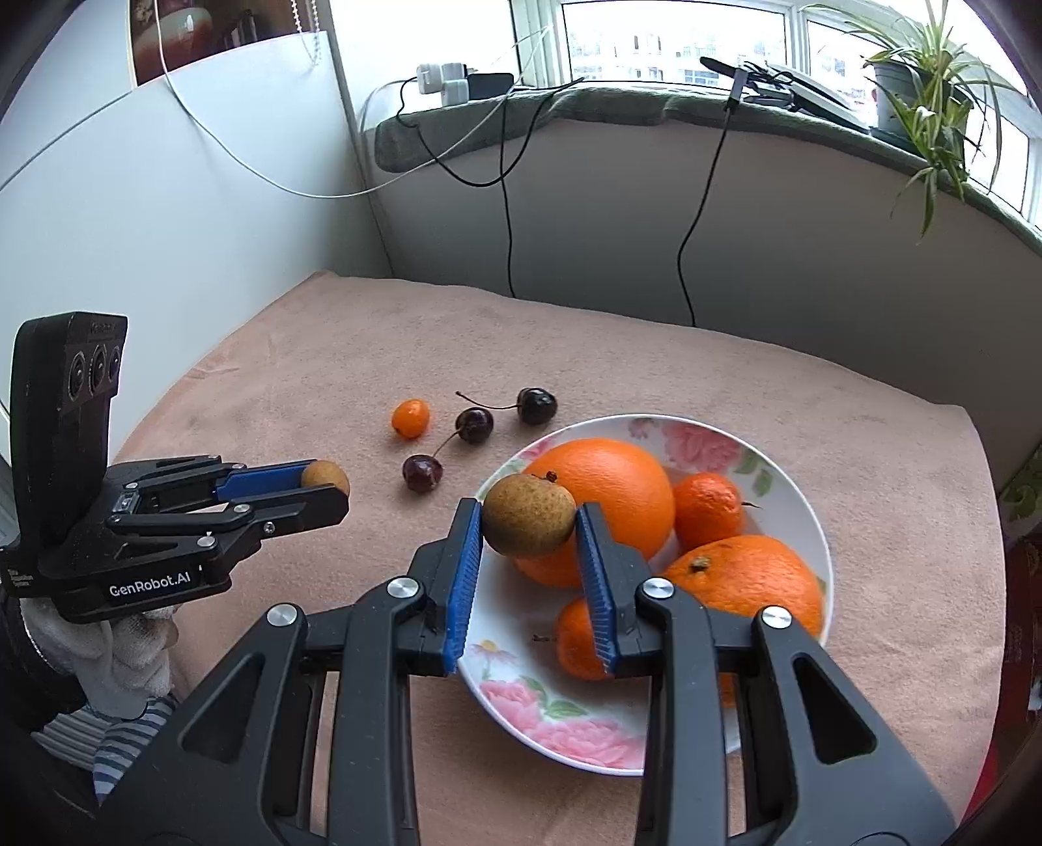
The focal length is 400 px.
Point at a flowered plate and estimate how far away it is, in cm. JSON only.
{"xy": [591, 727], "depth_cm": 11.8}
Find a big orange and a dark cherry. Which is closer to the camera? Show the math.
Big orange: pixel (605, 471), depth ≈ 15.2 cm
Dark cherry: pixel (421, 471), depth ≈ 23.2 cm
Compare the depths: 15.2 < 23.2
Answer: big orange
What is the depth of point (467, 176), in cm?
45.7
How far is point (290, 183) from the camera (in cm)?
43.0
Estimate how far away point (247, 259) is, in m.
0.42
